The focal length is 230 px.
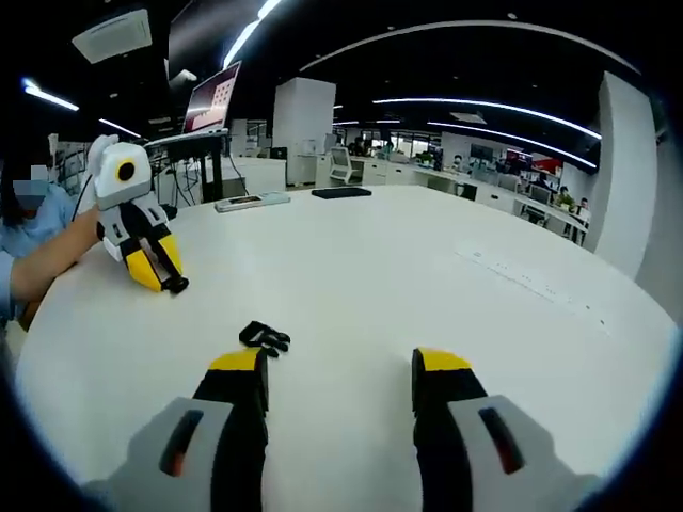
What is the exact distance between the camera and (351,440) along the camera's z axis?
0.08 m

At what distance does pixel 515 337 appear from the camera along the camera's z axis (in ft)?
0.44

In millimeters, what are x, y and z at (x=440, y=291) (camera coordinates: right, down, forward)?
(94, 36, 196)

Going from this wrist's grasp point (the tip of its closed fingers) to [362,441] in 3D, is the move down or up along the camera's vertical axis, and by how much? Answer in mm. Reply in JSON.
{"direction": "down", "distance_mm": 32}

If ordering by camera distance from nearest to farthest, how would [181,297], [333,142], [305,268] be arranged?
[181,297]
[305,268]
[333,142]

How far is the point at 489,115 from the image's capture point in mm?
3655

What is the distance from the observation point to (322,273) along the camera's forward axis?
216 mm

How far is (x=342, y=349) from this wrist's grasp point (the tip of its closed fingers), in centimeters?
1.2

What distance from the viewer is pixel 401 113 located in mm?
4482

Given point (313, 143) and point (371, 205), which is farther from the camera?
point (313, 143)

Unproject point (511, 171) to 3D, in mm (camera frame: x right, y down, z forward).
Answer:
(3933, -1897, 3782)

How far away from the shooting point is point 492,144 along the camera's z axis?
400.1 centimetres

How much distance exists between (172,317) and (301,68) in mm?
5054

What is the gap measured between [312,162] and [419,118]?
283.0cm

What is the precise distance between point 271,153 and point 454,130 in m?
4.50

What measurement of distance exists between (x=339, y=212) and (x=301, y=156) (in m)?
4.47

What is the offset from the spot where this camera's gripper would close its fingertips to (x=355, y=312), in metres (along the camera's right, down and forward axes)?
(0.000, -0.011, 0.040)

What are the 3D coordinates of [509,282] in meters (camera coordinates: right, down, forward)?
(0.204, 0.035, 0.213)

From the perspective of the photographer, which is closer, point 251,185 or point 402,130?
point 251,185

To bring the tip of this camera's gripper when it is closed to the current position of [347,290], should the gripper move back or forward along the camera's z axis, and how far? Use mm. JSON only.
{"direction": "forward", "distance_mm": 64}

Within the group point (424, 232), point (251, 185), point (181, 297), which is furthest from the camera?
point (251, 185)

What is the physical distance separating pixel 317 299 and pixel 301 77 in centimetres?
532.1

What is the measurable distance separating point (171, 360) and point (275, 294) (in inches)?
3.98

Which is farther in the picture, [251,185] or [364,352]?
[251,185]

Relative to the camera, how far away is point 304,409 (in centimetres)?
9.3

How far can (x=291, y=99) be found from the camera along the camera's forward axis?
12.759 feet

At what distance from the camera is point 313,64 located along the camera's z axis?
315.9cm
